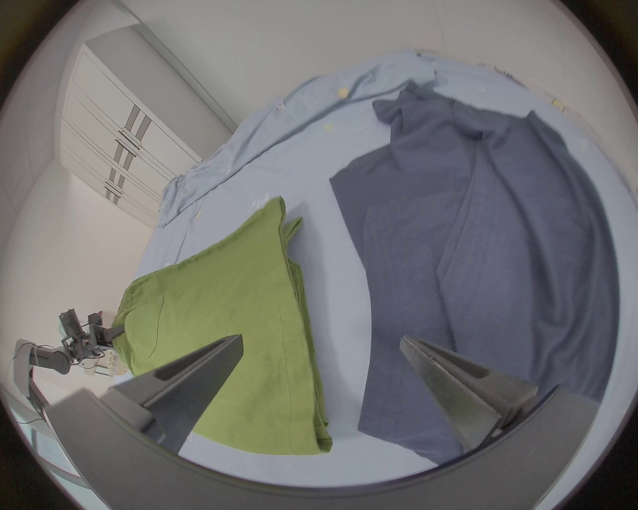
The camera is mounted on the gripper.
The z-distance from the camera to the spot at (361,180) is 19.3cm.
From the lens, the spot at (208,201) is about 46.5cm away.
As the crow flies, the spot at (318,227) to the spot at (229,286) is 12.6cm.
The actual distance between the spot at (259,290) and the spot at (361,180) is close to 16.7cm.
